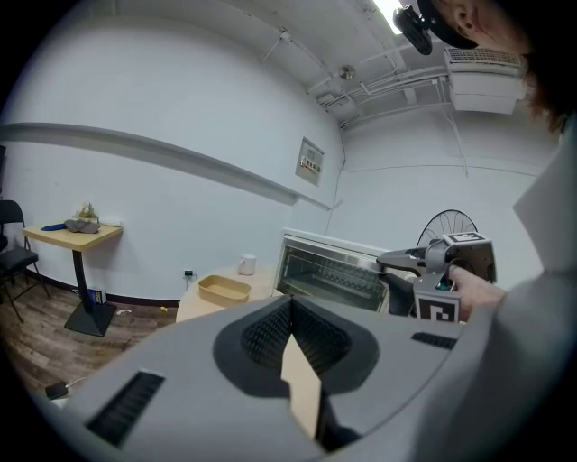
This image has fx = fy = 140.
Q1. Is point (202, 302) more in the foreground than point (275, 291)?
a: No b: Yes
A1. b

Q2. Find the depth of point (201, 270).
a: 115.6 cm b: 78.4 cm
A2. a

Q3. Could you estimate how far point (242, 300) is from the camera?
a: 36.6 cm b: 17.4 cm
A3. a

